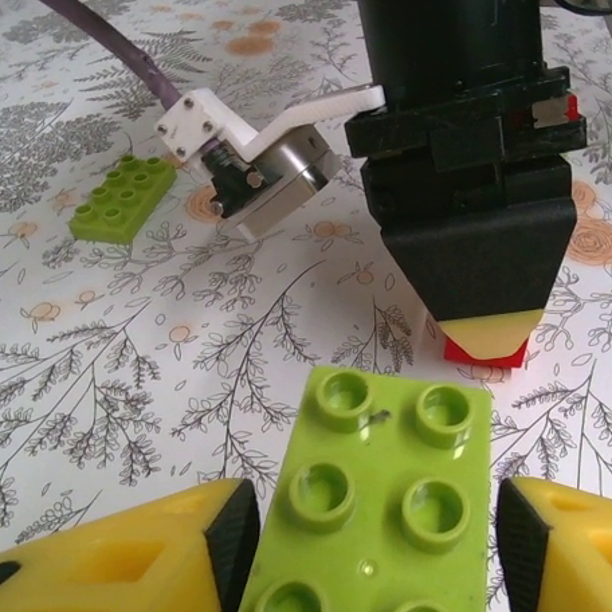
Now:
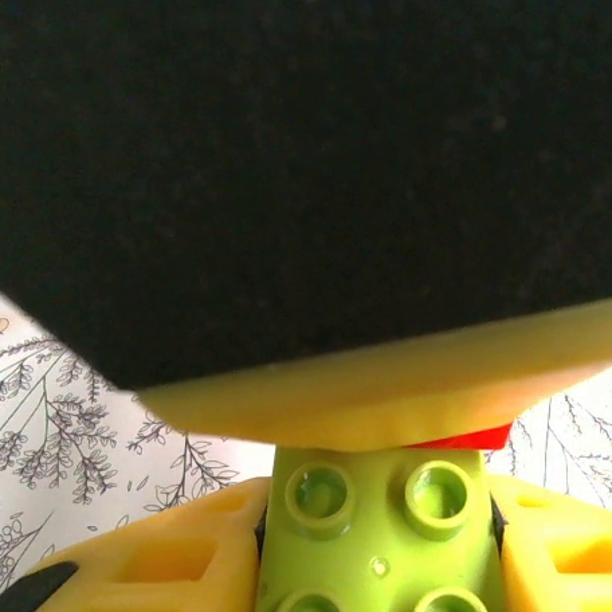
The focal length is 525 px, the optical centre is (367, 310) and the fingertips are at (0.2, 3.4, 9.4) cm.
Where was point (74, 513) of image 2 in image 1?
[120, 493]
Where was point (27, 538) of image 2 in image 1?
[77, 515]
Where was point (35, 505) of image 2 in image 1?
[84, 484]
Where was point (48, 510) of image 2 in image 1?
[96, 489]
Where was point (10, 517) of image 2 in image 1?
[60, 494]
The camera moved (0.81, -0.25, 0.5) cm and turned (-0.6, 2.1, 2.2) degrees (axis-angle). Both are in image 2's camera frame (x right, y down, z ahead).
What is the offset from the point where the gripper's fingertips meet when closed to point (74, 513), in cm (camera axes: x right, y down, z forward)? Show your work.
Same point in image 1: (120, 493)
Lens distortion: small
Without the rotation = (120, 493) rotated by (0.6, -2.1, -2.2) degrees = (104, 500)
Shift in x = 104 - 74 = 30 px
Pixels from centre = 104 - 367 = -263 px
Depth = (focal length × move right - pixels from centre × move ahead) / shift = (525 × 0.81 - (-263) × 0.5) / 30 = (425.25 - (-131.5)) / 30 = 556.75 / 30 = 18.6 cm
Right of the camera ≈ -10.5 cm
Down from the camera ≈ 7.3 cm
From the fingertips = (right, down, depth) - fingertips = (-10.5, 7.3, 18.6) - (0.2, 3.4, 9.4) = (-10.7, 3.9, 9.2) cm
Would the fingertips close on that exact spot? no
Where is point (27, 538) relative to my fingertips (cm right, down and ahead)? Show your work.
Same point in image 1: (77, 515)
Lens distortion: small
Without the rotation = (77, 515) rotated by (0.6, -2.1, -2.2) degrees = (61, 524)
Shift in x = 61 - 27 = 34 px
Pixels from centre = 61 - 367 = -306 px
Depth = (focal length × move right - pixels from centre × move ahead) / shift = (525 × 0.81 - (-306) × 0.5) / 34 = (425.25 - (-153)) / 34 = 578.25 / 34 = 17.0 cm
Right of the camera ≈ -11.2 cm
Down from the camera ≈ 7.5 cm
From the fingertips = (right, down, depth) - fingertips = (-11.2, 7.5, 17.0) - (0.2, 3.4, 9.4) = (-11.4, 4.1, 7.6) cm
Would the fingertips close on that exact spot? no
